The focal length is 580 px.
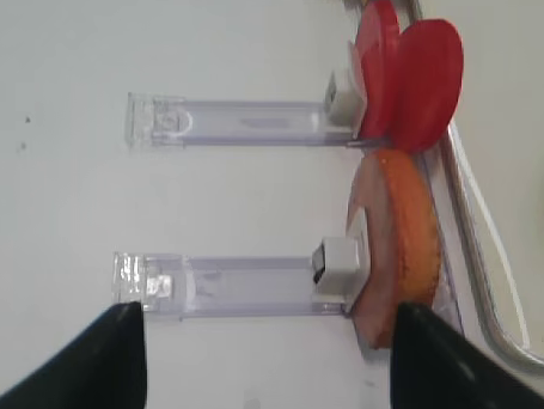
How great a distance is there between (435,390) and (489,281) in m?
0.257

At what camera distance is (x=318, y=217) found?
0.351 m

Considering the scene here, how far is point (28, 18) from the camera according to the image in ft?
1.339

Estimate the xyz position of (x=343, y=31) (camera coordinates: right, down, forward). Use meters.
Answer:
(0.052, -0.126, 0.427)

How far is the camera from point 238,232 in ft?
1.119

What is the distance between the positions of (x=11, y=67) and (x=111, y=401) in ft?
1.136

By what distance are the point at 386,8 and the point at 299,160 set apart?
0.339 ft

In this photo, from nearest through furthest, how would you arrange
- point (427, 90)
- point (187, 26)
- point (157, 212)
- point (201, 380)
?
point (201, 380)
point (427, 90)
point (157, 212)
point (187, 26)

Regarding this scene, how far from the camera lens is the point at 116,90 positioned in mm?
384

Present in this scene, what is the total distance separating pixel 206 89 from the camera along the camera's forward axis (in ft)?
1.280

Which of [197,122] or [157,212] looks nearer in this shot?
[157,212]

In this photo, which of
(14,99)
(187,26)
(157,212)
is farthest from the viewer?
(187,26)

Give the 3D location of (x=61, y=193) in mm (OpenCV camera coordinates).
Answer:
(-123, -7, 343)

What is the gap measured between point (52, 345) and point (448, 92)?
0.798 ft

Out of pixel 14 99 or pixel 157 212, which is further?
pixel 14 99

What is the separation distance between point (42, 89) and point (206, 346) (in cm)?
20.1

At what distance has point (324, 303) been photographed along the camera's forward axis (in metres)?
0.321

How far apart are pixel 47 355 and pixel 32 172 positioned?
4.39 inches

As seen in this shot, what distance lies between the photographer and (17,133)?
1.185 feet

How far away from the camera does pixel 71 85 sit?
38.2 centimetres

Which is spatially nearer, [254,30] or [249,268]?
[249,268]

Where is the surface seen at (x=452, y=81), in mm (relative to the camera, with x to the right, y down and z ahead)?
(95, -64, 308)

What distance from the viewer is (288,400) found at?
11.71 inches
